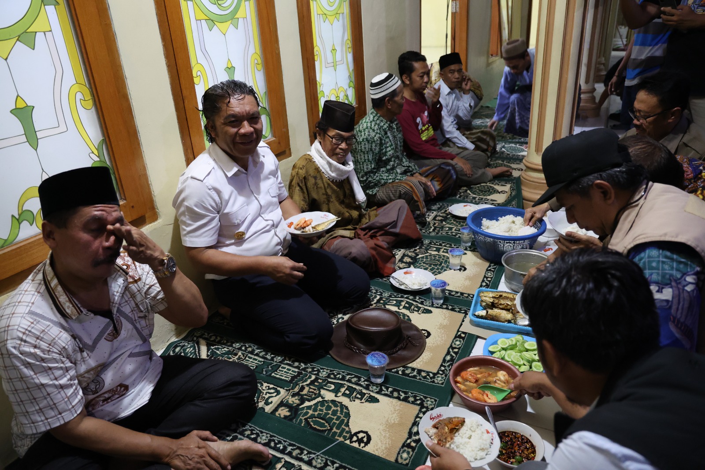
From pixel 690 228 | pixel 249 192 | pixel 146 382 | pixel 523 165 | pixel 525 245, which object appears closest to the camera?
pixel 690 228

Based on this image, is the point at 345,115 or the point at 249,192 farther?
the point at 345,115

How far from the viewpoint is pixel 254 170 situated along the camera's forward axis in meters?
2.96

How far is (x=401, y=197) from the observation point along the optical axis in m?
4.32

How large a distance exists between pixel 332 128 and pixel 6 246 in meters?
2.21

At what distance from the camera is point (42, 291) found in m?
1.73

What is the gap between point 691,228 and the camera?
1672 mm

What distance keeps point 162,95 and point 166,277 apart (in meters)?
1.33

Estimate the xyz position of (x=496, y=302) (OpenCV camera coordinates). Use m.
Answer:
(0.90, 0.42, 2.93)

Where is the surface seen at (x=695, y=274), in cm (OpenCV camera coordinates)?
(118, 14, 163)

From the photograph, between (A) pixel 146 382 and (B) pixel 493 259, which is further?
(B) pixel 493 259

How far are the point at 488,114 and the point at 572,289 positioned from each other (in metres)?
8.30

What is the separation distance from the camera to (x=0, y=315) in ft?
5.50

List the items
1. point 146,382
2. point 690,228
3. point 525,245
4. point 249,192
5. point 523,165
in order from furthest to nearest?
point 523,165 > point 525,245 > point 249,192 > point 146,382 > point 690,228

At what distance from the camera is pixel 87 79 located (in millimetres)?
2457

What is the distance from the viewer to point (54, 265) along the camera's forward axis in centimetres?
176

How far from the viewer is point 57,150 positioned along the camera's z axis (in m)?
2.38

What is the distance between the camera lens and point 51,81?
91.0 inches

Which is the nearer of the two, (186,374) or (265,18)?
(186,374)

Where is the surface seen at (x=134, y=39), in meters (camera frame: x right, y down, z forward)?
(-1.21, -1.09, 2.62)

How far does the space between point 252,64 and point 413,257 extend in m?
1.98

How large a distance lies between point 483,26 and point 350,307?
26.1ft

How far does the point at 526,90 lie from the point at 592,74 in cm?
196
